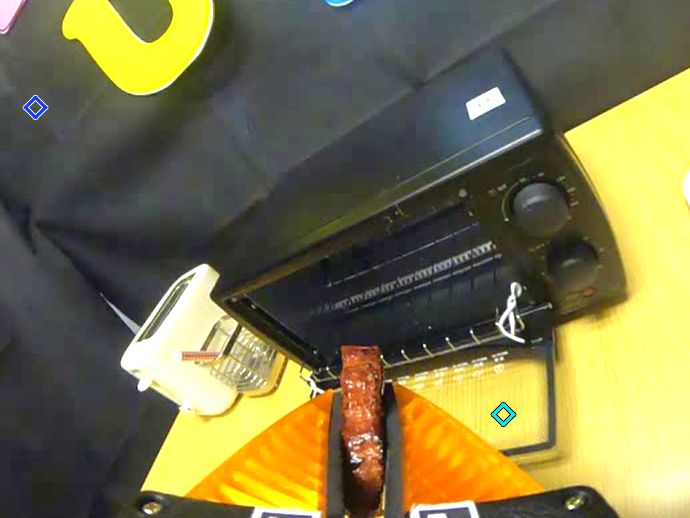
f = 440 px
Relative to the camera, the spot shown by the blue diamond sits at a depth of 69.5 cm.
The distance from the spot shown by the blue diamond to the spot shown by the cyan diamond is 101.3 cm.
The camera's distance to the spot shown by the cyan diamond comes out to 29.2 cm.
